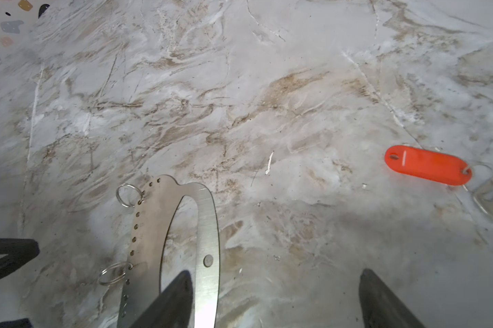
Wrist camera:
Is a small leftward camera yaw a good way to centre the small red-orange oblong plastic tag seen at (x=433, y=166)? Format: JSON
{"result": "no"}
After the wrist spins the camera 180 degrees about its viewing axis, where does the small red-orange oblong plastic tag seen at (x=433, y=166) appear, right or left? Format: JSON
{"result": "left"}
